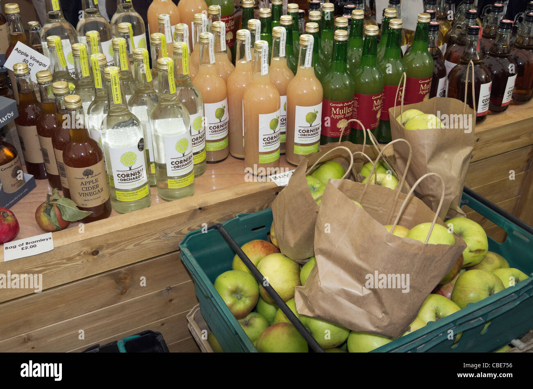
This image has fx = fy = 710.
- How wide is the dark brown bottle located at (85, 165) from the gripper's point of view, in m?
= 0.07
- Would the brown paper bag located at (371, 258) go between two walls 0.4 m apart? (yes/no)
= yes
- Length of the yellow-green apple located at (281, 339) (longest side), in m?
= 0.08
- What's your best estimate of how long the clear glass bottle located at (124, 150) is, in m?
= 0.26
